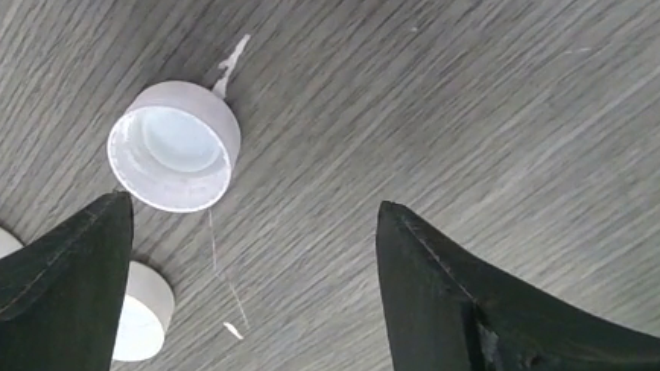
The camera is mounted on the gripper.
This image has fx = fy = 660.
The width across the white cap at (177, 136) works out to 1.2 inches.
